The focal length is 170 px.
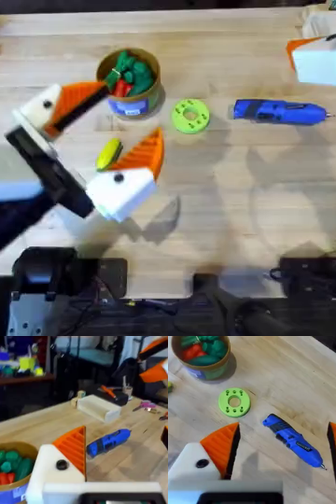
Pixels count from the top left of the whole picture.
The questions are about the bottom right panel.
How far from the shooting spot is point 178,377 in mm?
538

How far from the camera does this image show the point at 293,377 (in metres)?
0.555

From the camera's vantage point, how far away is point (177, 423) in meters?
0.504

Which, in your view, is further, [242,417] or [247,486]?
[242,417]

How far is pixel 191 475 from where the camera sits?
0.380 feet

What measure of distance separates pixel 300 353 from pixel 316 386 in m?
0.135

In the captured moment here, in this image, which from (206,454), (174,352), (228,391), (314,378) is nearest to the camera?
(206,454)

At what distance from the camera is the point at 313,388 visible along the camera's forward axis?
548 mm

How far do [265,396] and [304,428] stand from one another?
15.6 centimetres

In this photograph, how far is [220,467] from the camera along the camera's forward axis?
0.127 meters

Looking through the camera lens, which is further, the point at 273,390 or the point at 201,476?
the point at 273,390

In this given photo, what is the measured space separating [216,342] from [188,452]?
40.9 cm

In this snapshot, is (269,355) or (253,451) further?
(269,355)

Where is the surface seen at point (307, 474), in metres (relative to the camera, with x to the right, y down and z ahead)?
(0.161, 0.159, 0.479)

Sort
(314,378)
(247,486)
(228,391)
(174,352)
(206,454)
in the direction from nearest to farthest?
(247,486), (206,454), (174,352), (228,391), (314,378)

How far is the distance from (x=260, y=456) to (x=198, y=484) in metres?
0.391

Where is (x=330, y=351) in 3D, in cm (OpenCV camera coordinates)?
(28.8, -25.3, 58.8)

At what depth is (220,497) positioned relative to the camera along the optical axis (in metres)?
0.095

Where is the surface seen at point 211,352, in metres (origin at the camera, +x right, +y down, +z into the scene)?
(-0.109, -0.186, 0.488)

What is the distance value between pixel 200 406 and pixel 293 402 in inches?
10.89

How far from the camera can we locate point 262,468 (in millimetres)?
480

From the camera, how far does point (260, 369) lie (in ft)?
1.825

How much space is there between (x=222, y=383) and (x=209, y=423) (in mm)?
126
